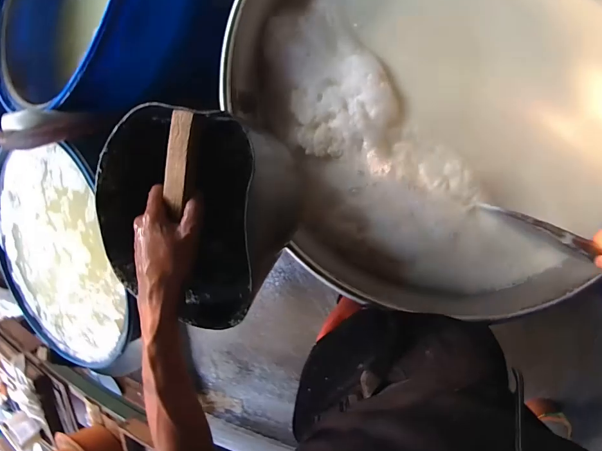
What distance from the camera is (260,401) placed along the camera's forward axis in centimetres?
178.4

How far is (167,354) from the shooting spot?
424mm

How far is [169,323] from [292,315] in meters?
1.22

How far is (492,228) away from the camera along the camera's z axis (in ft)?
2.13

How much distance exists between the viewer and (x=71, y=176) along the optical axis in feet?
2.26

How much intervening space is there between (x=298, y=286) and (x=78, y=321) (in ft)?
3.10

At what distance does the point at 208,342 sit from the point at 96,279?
3.714 feet

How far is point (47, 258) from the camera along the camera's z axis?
2.567ft

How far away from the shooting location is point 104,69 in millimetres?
642

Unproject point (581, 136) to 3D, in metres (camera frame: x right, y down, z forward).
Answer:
(0.509, -0.150, 0.571)

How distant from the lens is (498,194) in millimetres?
632

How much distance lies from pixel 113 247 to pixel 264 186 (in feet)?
0.81

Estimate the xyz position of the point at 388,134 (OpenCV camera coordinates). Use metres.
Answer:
(0.154, -0.160, 0.673)

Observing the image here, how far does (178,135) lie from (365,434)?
0.38 m

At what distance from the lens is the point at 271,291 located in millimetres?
1617

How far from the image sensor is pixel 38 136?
2.047ft

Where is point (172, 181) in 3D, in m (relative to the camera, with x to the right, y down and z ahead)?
(-0.156, -0.049, 0.454)
